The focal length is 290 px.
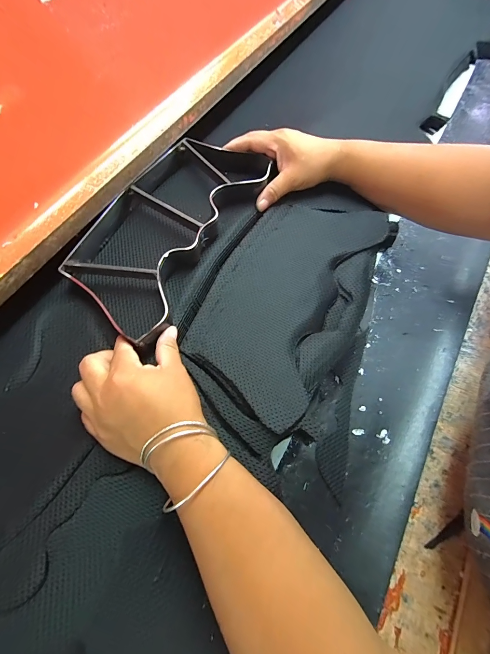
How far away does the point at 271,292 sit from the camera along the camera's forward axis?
1.109 feet

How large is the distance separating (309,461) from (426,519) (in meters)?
0.12

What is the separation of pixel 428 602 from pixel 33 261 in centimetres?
49.4

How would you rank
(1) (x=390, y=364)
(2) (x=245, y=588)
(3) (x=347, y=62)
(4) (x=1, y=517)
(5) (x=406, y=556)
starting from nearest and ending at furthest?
(2) (x=245, y=588), (4) (x=1, y=517), (5) (x=406, y=556), (1) (x=390, y=364), (3) (x=347, y=62)

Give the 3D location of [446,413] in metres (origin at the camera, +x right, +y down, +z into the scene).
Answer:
(0.236, 0.101, 0.335)

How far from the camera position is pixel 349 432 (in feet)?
1.10

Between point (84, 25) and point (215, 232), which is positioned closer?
point (84, 25)

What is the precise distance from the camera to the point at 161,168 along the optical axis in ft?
1.23

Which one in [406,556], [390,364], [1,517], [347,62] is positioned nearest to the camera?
[1,517]

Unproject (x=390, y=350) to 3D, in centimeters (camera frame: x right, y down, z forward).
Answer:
(19.3, 3.2, 37.8)

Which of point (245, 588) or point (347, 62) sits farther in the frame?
point (347, 62)

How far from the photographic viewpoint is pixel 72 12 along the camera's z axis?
0.23m

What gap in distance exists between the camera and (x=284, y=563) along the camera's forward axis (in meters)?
0.20

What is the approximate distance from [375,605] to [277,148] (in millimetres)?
498

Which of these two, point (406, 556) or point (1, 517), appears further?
point (406, 556)

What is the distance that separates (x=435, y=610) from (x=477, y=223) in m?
0.40

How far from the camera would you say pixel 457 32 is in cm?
65.4

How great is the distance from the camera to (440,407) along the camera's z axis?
0.33 meters

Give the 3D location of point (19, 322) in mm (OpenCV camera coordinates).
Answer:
(-242, -4, 307)

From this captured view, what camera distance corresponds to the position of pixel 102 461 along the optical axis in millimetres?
258

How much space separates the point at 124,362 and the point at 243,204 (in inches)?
10.21

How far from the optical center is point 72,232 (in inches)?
11.94

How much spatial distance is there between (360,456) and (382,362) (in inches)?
4.79
